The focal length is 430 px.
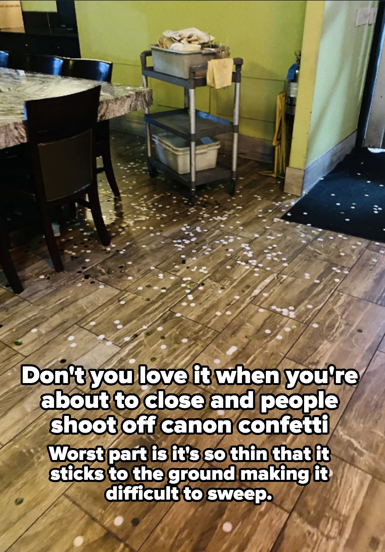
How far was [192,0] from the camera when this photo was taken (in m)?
0.83

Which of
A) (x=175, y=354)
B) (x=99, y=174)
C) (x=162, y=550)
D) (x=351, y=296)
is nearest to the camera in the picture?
(x=162, y=550)

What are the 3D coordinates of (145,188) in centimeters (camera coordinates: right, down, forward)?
(-35, -65, 319)

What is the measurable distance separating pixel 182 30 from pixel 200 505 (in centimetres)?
255

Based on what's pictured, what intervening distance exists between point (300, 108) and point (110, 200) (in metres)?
1.39

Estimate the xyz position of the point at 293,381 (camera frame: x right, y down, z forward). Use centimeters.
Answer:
(38, 39, 162)

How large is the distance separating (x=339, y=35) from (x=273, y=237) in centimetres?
125

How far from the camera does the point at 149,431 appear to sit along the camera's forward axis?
1.44 metres

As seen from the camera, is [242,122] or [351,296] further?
[242,122]

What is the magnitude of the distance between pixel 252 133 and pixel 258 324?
2251 millimetres

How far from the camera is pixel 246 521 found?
3.92 ft

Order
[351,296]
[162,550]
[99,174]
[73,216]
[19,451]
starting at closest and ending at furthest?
[162,550] < [19,451] < [351,296] < [73,216] < [99,174]

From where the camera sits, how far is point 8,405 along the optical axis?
1.53 m

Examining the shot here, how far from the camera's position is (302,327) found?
6.12ft

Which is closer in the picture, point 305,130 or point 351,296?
point 351,296

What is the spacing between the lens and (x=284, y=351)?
5.71 feet

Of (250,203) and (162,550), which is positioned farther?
(250,203)

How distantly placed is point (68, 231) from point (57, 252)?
46 cm

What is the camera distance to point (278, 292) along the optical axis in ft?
6.83

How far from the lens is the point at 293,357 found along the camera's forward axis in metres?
1.71

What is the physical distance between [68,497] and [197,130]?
220 cm

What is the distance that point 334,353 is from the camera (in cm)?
173

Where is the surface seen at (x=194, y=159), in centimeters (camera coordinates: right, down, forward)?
(1, -74, 275)
